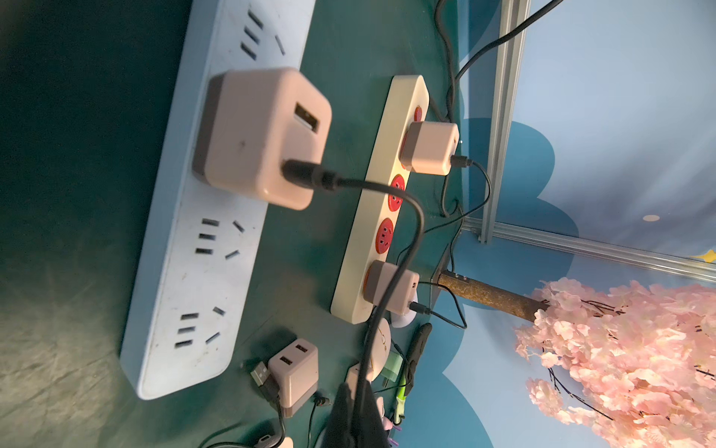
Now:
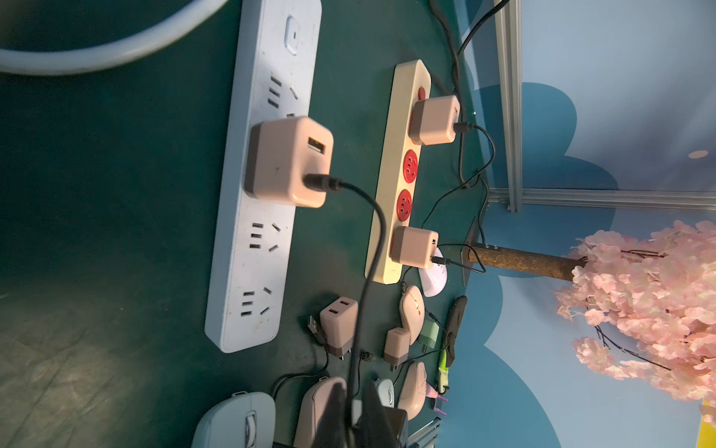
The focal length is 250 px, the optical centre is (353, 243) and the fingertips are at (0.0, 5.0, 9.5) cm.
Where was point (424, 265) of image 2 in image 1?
[401, 312]
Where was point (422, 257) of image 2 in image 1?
[400, 304]
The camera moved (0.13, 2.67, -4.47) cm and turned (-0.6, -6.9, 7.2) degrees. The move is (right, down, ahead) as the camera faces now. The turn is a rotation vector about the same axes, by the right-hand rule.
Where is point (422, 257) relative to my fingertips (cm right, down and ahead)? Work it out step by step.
Match in image 1: (400, 304)
Lens distortion: small, but non-square pixels can throw off triangulation
Depth ≈ 27.1 cm
Right of the camera = (x − centre x) × depth / focal length = (422 − 353) × 27.1 / 250 = 7.5 cm
Down from the camera = (y − centre y) × depth / focal length = (257 − 243) × 27.1 / 250 = 1.5 cm
From the fingertips = (right, down, depth) − fingertips = (7.5, 1.5, 27.1) − (0.0, 5.0, 9.5) = (7.5, -3.5, 17.6) cm
Would the fingertips close on that exact spot? no
